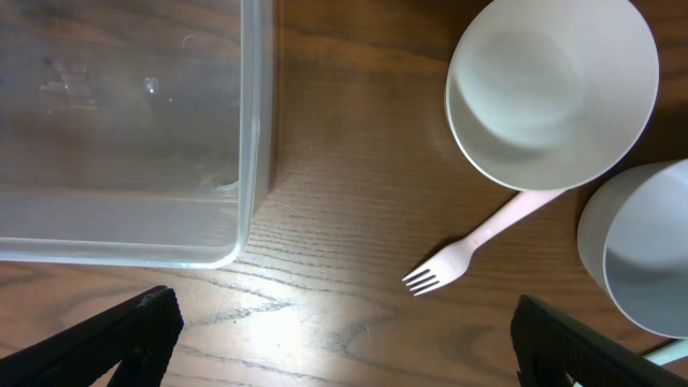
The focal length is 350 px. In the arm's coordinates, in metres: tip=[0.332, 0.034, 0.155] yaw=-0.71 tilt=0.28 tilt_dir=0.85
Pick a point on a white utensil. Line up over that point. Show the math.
White utensil: at (445, 267)
Where the gripper would land: (341, 205)
Error right in the picture ≈ 0.078 m
Error up in the picture ≈ -0.044 m
Picture right, in the arm's axes = (cos(yaw), sin(yaw)) = (cos(-0.71), sin(-0.71)) = (0.758, -0.652)
Picture up, in the arm's axes = (-sin(yaw), cos(yaw)) = (0.652, 0.758)
Move = error right × picture right + error up × picture up = 0.078 × (0.758, -0.652) + (-0.044) × (0.652, 0.758) = (0.030, -0.084) m
Goal = tip + move = (0.332, 0.034) + (0.030, -0.084) = (0.362, -0.050) m
Distance to move = √(0.030² + (-0.084)²) = 0.089 m
Lined up already (within 0.02 m)? 0.089 ≥ 0.02, so no
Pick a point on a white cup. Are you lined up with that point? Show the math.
White cup: at (634, 218)
Where the gripper would land: (341, 205)
Error right in the picture ≈ 0.219 m
Error up in the picture ≈ -0.008 m
Picture right, in the arm's axes = (cos(yaw), sin(yaw)) = (cos(-0.71), sin(-0.71)) = (0.758, -0.652)
Picture up, in the arm's axes = (-sin(yaw), cos(yaw)) = (0.652, 0.758)
Move = error right × picture right + error up × picture up = 0.219 × (0.758, -0.652) + (-0.008) × (0.652, 0.758) = (0.161, -0.149) m
Goal = tip + move = (0.332, 0.034) + (0.161, -0.149) = (0.493, -0.115) m
Distance to move = √(0.161² + (-0.149)²) = 0.219 m
Lined up (within 0.02 m)? 0.219 ≥ 0.02, so no
